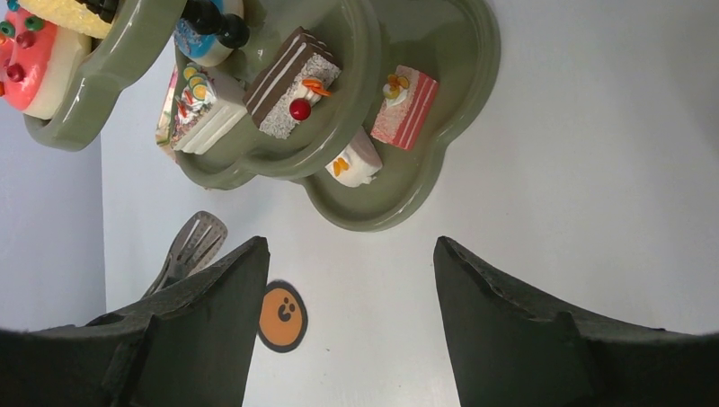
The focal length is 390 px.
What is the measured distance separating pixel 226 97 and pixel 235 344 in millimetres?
217

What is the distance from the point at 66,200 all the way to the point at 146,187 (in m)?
0.271

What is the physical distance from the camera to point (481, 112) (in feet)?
1.046

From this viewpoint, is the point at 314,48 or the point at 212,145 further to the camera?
the point at 212,145

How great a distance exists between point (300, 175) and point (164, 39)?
0.114 metres

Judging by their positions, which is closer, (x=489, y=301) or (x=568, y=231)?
(x=489, y=301)

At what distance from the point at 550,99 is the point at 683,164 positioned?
93mm

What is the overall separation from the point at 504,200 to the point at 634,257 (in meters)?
0.091

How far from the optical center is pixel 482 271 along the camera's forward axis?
105 millimetres

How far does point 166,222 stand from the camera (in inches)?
24.90

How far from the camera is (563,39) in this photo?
0.928ft

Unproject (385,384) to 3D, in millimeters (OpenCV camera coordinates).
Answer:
(24, 169, 362)

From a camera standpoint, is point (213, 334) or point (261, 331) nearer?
point (213, 334)

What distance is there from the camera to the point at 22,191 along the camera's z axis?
2.454 ft

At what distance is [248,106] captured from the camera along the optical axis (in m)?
0.258

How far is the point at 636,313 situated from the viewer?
24.9 centimetres

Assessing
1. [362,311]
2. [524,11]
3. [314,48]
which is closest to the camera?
[314,48]

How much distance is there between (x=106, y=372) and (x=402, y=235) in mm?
316

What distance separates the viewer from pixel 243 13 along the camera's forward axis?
0.982 feet

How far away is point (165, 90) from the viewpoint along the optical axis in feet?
2.164

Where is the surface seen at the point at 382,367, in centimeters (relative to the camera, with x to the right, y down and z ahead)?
(2.1, 15.4, 36.5)

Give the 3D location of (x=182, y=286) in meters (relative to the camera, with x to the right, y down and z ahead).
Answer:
(-0.043, 0.020, 0.094)

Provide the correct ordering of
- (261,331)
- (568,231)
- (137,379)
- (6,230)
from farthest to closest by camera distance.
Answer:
(6,230) → (261,331) → (568,231) → (137,379)
